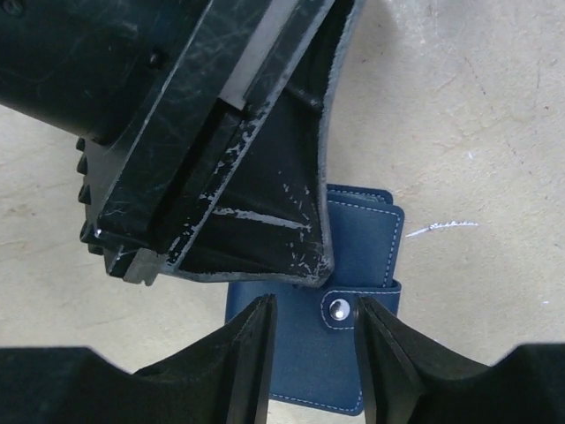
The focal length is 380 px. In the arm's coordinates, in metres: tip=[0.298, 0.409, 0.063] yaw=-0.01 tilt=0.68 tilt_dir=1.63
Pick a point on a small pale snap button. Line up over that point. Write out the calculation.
Small pale snap button: pixel (340, 306)
Where the gripper would land: (319, 280)
Offset right in the picture ≈ 0.011 m
Offset up in the picture ≈ -0.007 m
Picture right, in the arm's axes = (cos(yaw), sin(yaw)) = (cos(-0.01), sin(-0.01)) = (1.000, -0.010)
Picture up, in the arm's axes = (-sin(yaw), cos(yaw)) = (0.010, 1.000)
Move = offset right · picture right + offset up · picture up = 0.011 · (1.000, -0.010) + (-0.007) · (0.010, 1.000) = (0.011, -0.007) m
Goal = tip + move = (0.298, 0.409) + (0.011, -0.007) = (0.309, 0.402) m
Distance to move = √(0.011² + (-0.007)²) = 0.013 m
Lined up to begin with (within 0.02 m)? 0.013 < 0.02, so yes
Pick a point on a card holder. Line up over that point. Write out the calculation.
Card holder: pixel (314, 366)
Where the gripper would land: (319, 280)
Offset right in the picture ≈ -0.002 m
Offset up in the picture ≈ -0.038 m
Picture right, in the arm's axes = (cos(yaw), sin(yaw)) = (cos(-0.01), sin(-0.01)) = (1.000, -0.010)
Picture up, in the arm's axes = (-sin(yaw), cos(yaw)) = (0.010, 1.000)
Move = offset right · picture right + offset up · picture up = -0.002 · (1.000, -0.010) + (-0.038) · (0.010, 1.000) = (-0.002, -0.038) m
Goal = tip + move = (0.298, 0.409) + (-0.002, -0.038) = (0.296, 0.371) m
Distance to move = √((-0.002)² + (-0.038)²) = 0.038 m
Lined up to begin with (within 0.02 m)? 0.038 ≥ 0.02, so no
